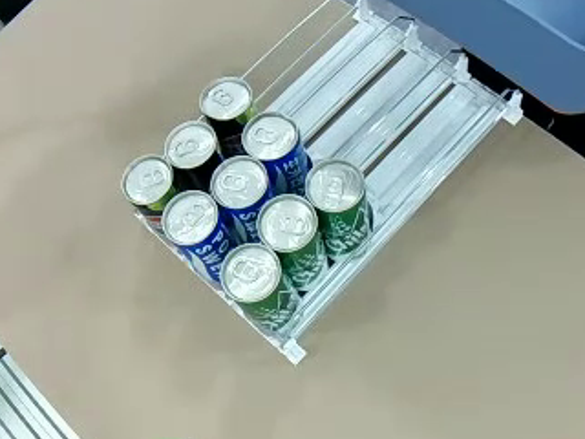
In reality, the green can at (287, 224) is 42 mm wide.
By my estimate, the green can at (287, 224) is 553 mm from the camera.
